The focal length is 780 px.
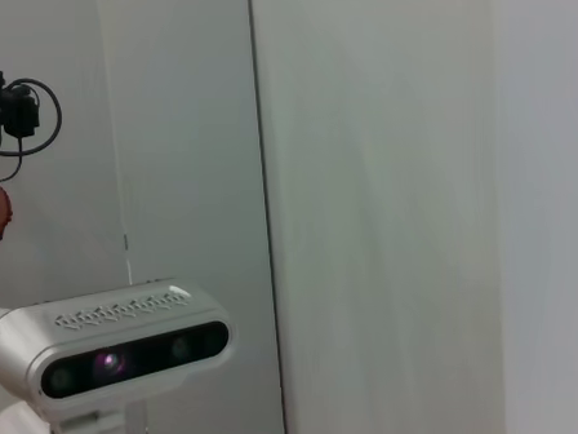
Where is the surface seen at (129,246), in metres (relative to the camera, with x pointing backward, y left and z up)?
(-2.074, 0.423, -0.077)

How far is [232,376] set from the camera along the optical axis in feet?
7.064

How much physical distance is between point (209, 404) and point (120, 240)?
519 millimetres

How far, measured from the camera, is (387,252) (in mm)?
1425

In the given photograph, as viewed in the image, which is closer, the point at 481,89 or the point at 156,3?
the point at 481,89

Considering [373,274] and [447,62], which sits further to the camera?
[373,274]

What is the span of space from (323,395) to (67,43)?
1.086 metres

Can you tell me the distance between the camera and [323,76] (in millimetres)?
1643

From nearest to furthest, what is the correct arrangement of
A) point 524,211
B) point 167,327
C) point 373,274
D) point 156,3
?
point 167,327
point 524,211
point 373,274
point 156,3

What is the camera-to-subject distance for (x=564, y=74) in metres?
0.632

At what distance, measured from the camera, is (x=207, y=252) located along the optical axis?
210.0 centimetres

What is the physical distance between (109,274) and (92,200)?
0.200 m

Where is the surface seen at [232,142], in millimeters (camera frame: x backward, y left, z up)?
(-2074, 149, 196)

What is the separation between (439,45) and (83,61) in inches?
44.09

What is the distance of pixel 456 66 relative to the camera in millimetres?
1145

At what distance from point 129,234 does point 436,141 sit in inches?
42.78

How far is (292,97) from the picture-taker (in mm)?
1833

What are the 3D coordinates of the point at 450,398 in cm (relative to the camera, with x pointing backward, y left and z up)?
(-124.6, -26.0, -29.1)

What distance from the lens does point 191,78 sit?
6.714 ft

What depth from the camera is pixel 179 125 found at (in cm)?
205.5

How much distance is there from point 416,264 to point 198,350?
104.7 cm

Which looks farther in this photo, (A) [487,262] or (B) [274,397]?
(B) [274,397]

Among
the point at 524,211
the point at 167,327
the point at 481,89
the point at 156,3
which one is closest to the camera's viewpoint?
the point at 167,327
